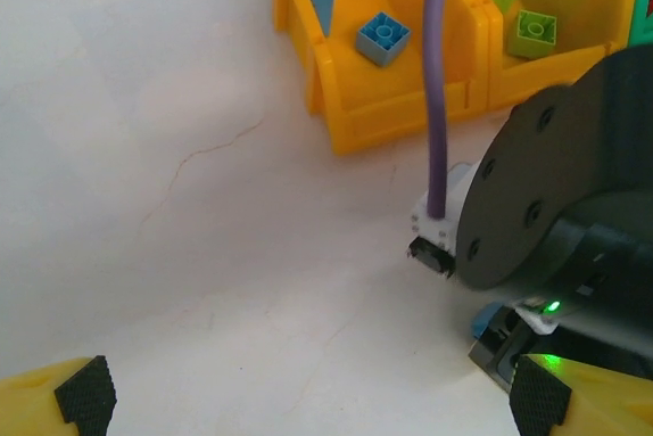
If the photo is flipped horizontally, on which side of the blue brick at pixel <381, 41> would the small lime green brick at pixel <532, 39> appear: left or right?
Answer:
left
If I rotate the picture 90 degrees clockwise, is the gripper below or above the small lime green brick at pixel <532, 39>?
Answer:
above
